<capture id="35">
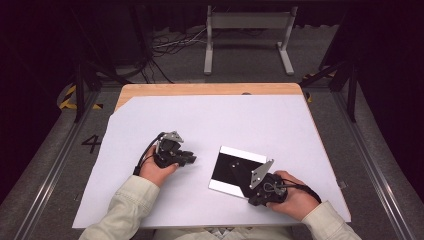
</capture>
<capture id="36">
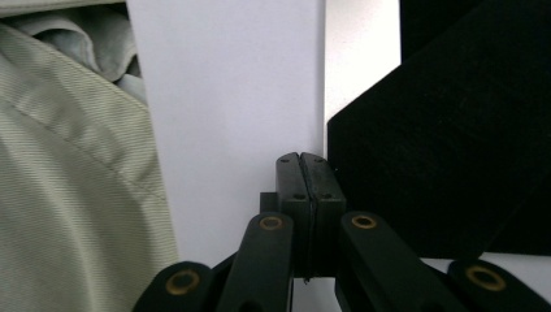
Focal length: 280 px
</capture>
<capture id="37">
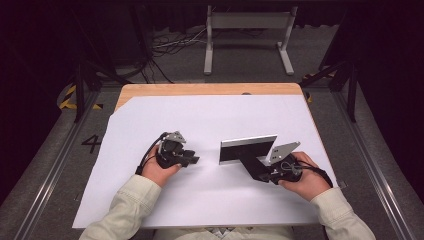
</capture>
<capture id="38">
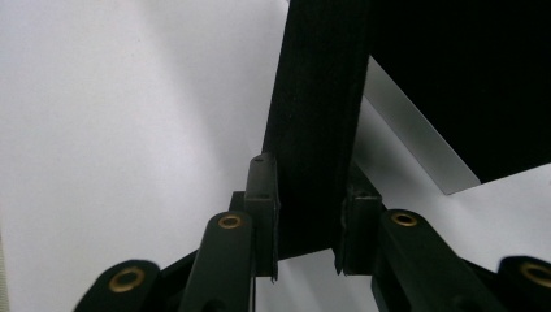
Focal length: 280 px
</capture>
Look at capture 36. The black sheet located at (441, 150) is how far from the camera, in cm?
Estimated at 11.9 centimetres.
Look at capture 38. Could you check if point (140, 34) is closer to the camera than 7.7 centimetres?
nope
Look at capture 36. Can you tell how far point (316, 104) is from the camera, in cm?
It's 11.5 centimetres away.
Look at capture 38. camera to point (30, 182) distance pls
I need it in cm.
It's about 13.9 centimetres away.
